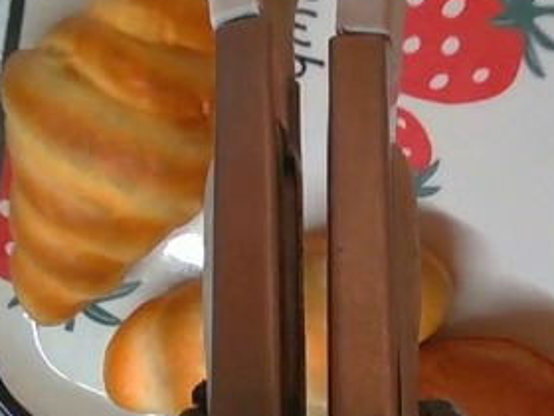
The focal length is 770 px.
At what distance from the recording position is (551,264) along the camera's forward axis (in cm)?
24.5

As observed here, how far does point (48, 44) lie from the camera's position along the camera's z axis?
24.8 centimetres

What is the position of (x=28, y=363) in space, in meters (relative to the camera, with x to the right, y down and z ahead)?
(-0.101, 0.063, 0.318)

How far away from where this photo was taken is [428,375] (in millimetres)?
233

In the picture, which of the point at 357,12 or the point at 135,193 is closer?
the point at 357,12

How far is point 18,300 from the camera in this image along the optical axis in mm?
291

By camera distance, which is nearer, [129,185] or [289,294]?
[289,294]

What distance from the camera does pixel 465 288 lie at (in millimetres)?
255

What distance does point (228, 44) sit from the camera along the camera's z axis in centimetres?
9.0

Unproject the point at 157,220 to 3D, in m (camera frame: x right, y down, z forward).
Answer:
(-0.039, 0.004, 0.255)

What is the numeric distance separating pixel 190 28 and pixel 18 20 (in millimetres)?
77

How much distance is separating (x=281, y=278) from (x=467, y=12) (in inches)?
7.04

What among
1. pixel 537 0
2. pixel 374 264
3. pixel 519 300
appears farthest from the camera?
pixel 519 300

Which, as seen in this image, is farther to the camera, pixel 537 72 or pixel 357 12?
pixel 537 72

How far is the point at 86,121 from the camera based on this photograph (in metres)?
0.237

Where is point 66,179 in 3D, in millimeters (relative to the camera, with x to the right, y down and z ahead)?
(-66, -9, 243)

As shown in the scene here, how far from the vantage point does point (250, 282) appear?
0.081 m

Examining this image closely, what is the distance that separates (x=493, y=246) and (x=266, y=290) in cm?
18.4

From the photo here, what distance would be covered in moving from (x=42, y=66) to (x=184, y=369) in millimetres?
108

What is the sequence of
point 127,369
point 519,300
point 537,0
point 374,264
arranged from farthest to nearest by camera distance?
point 127,369, point 519,300, point 537,0, point 374,264

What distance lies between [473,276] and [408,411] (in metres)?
0.182

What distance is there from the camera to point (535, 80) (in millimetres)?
235
